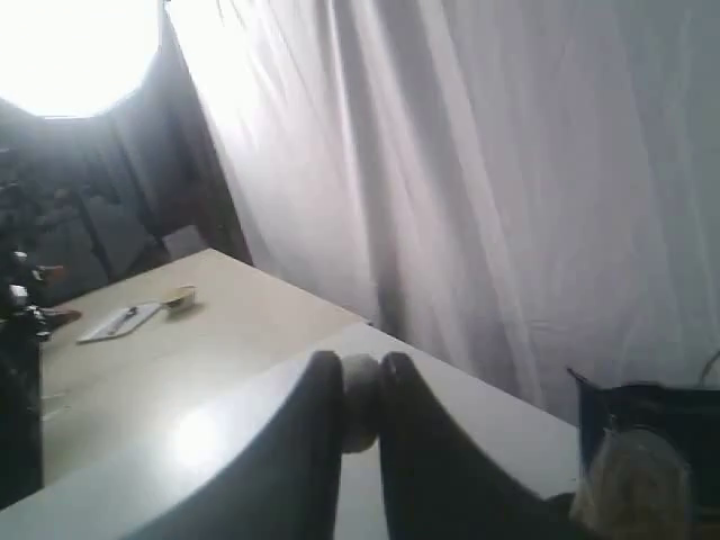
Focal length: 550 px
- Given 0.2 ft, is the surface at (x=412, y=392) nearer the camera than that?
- Nope.
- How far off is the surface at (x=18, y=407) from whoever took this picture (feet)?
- About 4.0 ft.
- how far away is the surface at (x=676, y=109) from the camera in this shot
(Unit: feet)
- About 1.9 ft.
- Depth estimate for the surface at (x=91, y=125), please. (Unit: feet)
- About 8.7 ft.
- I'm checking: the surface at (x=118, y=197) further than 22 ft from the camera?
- Nope.
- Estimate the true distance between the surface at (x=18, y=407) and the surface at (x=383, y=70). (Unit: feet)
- About 3.5 ft.
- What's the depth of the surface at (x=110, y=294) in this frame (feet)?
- About 7.1 ft.
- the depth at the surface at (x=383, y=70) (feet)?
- About 3.3 ft.
